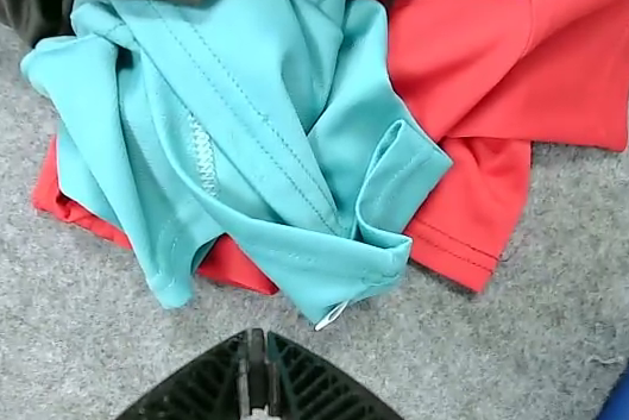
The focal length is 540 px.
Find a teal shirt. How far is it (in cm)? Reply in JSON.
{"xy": [245, 117], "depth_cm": 18.2}
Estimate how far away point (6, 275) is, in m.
0.247
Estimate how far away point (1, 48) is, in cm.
24.0
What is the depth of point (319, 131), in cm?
19.7
